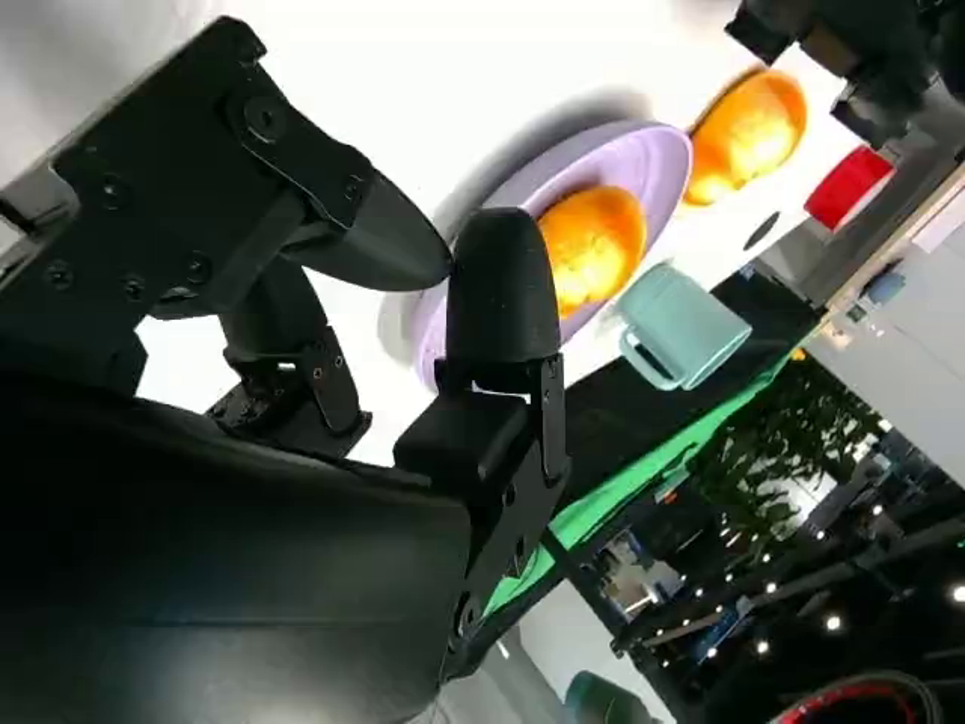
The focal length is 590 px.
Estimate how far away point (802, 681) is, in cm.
387.8
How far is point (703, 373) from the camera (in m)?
0.54
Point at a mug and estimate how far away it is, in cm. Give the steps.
Location: (679, 320)
Edges: (634, 367), (709, 292)
Size in pixels = √((709 − 634)² + (367 − 292)²) = 106 px
Actual size ≈ 9.1 cm
Depth = focal length × actual size ÷ size in pixels = 590 × 9.1 ÷ 106 = 50.7 cm
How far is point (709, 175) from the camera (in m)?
0.36
